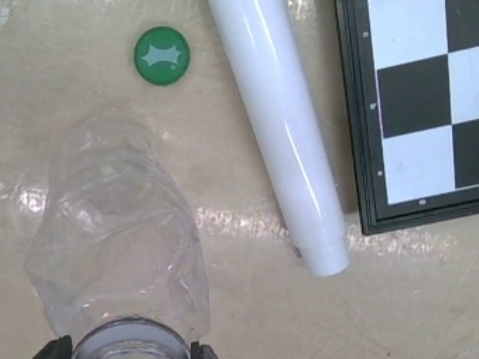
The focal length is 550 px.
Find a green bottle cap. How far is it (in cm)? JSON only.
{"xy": [161, 54], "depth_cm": 28.5}
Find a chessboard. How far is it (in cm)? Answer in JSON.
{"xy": [469, 13], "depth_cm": 26.5}
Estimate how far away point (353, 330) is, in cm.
34.8
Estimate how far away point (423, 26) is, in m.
0.268
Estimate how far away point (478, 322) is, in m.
0.343
